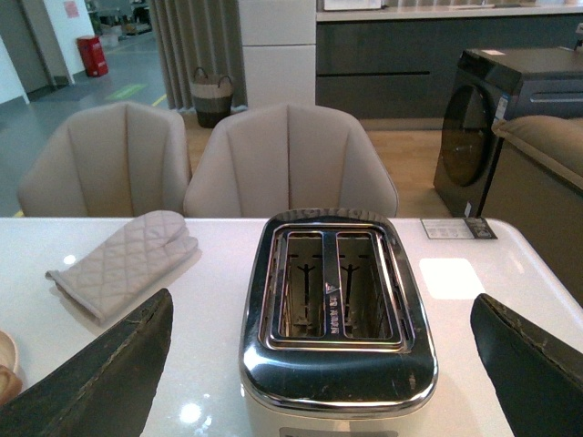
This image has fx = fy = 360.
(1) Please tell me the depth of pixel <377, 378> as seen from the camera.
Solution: About 25.2 centimetres from the camera.
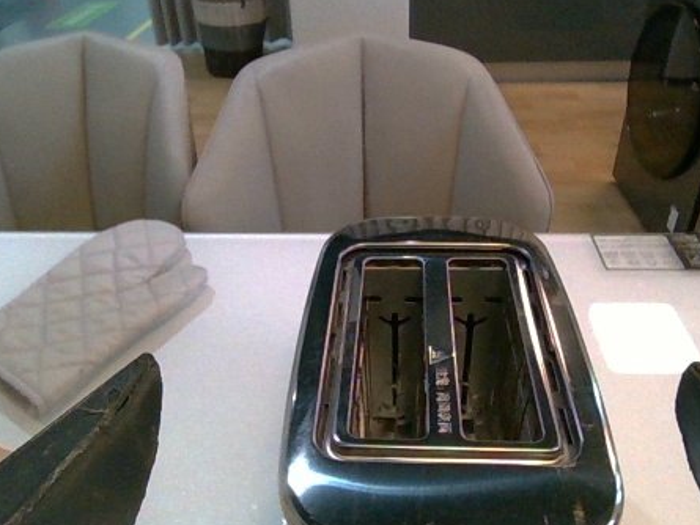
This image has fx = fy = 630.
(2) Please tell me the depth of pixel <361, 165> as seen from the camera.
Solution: About 91.8 centimetres from the camera.
